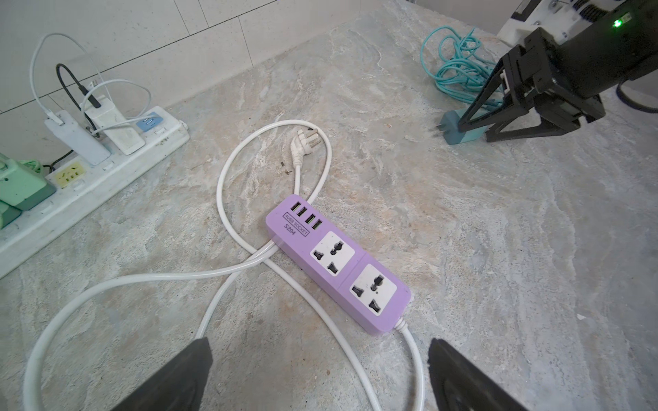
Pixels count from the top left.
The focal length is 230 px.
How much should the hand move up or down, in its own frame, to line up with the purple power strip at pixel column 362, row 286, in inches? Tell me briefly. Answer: Move the gripper 2.5in down.
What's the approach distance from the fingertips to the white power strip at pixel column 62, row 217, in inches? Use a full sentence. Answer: Along the tool axis, the white power strip at pixel column 62, row 217 sits beyond the tool tip by 8.4in.
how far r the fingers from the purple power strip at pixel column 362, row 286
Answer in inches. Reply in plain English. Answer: Straight-line range from the fingertips to the purple power strip at pixel column 362, row 286: 5.1in.
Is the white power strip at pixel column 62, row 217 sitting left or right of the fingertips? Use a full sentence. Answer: The side of the gripper that the white power strip at pixel column 62, row 217 is on is the left.
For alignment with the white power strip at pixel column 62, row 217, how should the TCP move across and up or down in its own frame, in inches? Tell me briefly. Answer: Move the gripper 13.1in left and 1.8in down.
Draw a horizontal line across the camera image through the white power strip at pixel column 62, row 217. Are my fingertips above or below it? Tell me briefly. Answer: The fingertips appear below the white power strip at pixel column 62, row 217 in the camera image.
